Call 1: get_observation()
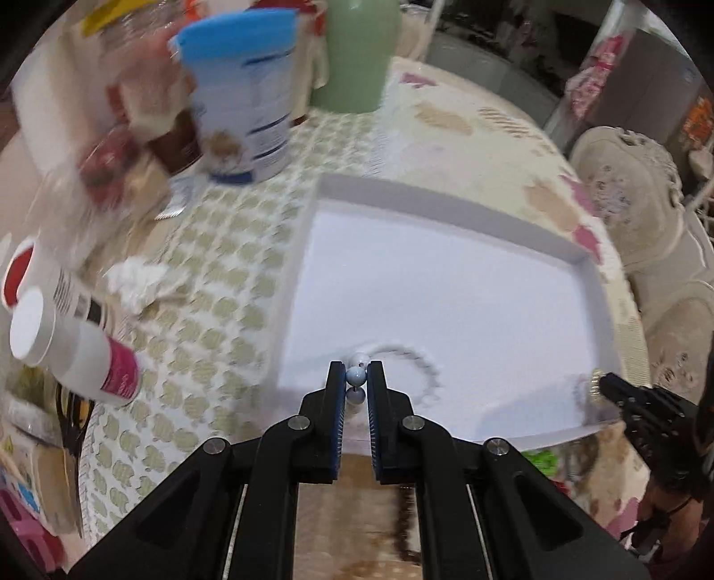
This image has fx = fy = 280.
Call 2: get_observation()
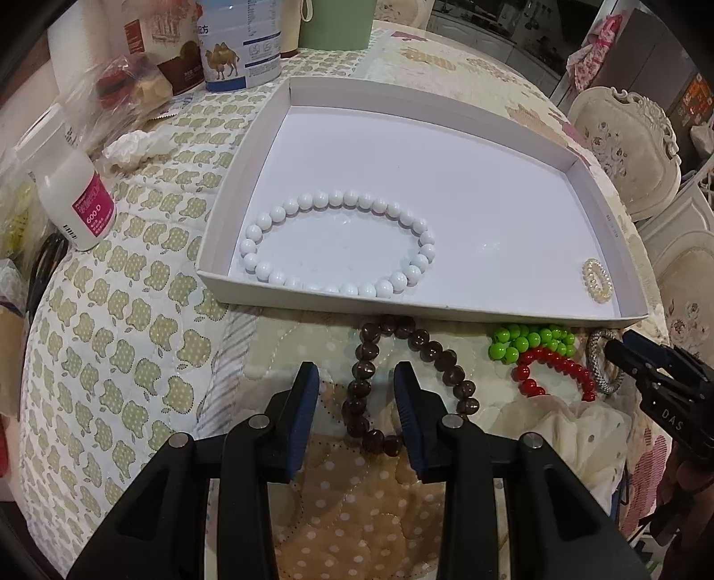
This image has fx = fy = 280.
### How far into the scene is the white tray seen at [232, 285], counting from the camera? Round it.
11 cm or so.

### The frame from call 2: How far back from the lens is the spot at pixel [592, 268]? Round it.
It's roughly 18 cm from the lens.

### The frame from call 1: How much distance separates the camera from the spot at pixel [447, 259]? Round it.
It's 24 cm away.

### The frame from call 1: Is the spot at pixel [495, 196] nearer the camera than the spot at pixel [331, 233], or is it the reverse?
Going with the spot at pixel [331, 233].

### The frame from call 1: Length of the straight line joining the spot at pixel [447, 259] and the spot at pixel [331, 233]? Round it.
I get 10 cm.

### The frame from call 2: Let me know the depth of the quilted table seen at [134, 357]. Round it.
The quilted table seen at [134, 357] sits about 11 cm away.

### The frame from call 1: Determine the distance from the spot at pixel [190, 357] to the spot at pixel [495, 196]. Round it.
Approximately 37 cm.

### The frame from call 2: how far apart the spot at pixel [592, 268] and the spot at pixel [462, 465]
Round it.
Roughly 23 cm.

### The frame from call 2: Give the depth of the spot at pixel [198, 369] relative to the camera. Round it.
Approximately 12 cm.

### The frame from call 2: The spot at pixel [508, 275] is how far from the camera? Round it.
Approximately 16 cm.

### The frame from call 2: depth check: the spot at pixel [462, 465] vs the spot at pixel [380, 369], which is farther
The more distant is the spot at pixel [380, 369].

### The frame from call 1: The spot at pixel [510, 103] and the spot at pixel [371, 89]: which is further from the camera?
The spot at pixel [510, 103] is deeper.

